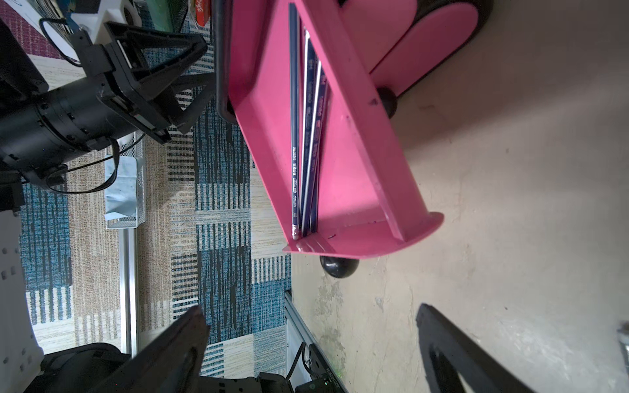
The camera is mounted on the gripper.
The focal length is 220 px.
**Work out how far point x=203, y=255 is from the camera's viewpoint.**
roughly 24.2 inches

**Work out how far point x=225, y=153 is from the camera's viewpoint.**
roughly 24.5 inches

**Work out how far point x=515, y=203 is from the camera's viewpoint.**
roughly 6.0 inches

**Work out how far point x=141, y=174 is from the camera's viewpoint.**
roughly 18.9 inches

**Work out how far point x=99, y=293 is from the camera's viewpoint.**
roughly 20.8 inches

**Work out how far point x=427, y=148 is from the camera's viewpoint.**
roughly 8.4 inches

